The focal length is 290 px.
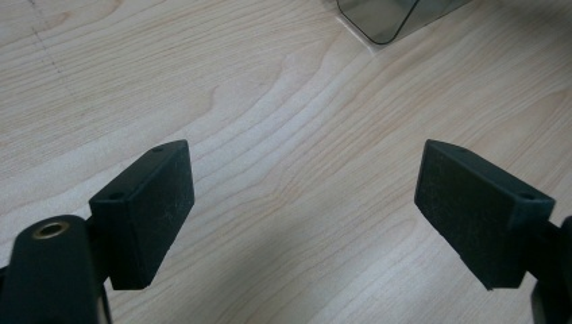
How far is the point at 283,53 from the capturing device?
7.90 inches

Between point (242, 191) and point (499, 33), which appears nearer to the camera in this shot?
point (242, 191)

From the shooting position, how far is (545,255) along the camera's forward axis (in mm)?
64

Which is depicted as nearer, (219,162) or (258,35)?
(219,162)

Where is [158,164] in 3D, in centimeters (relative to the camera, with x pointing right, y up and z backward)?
(-3.6, -0.1, -8.2)

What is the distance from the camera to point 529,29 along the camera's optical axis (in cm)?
26.8

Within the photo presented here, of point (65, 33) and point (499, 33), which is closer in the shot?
point (65, 33)

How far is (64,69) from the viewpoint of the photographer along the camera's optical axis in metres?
0.166

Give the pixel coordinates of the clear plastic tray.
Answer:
[391,16]

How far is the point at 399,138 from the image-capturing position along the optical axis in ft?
0.608

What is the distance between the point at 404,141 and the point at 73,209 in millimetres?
184

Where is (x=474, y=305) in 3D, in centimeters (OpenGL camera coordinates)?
(9.6, -7.3, -14.7)

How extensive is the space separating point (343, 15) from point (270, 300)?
20.9 cm

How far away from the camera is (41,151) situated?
0.143 meters

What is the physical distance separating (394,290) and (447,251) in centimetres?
3.9

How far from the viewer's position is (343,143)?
17.6 cm

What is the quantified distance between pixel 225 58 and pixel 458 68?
176 mm

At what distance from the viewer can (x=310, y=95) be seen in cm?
18.9
